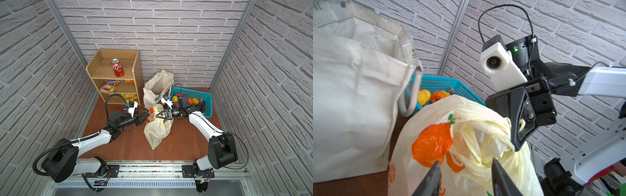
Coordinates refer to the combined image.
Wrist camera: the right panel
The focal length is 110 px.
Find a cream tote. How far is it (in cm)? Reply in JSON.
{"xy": [347, 84], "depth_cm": 15.4}
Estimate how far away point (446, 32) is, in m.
0.700
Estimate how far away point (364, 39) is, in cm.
32.8
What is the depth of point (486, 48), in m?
0.165
